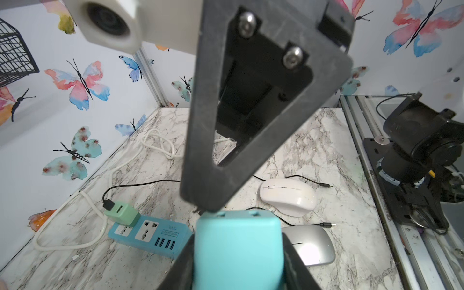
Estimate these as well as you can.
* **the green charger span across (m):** 0.035
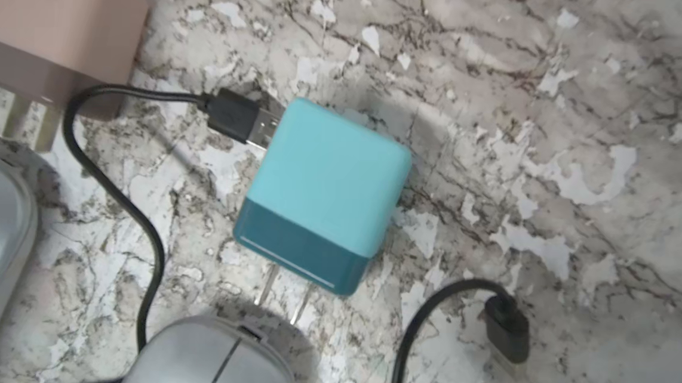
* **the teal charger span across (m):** 0.041
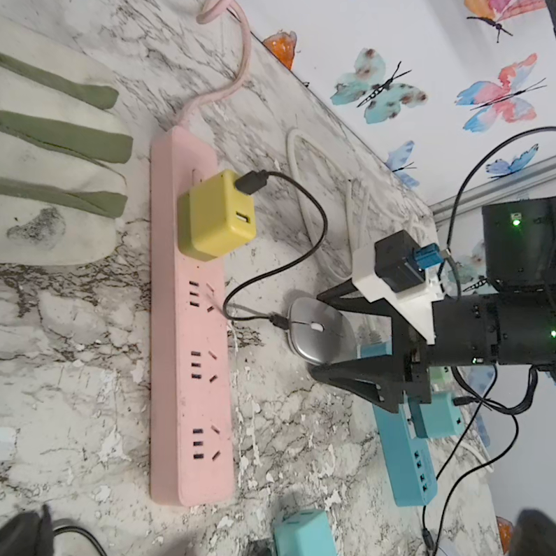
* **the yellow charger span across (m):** 0.051
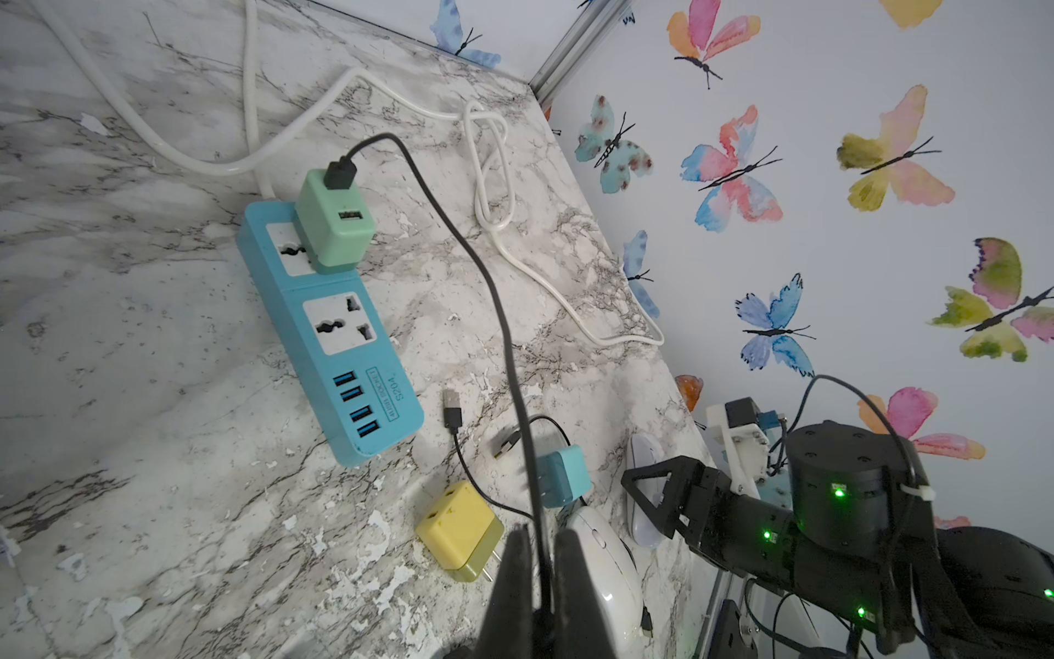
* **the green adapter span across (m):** 0.046
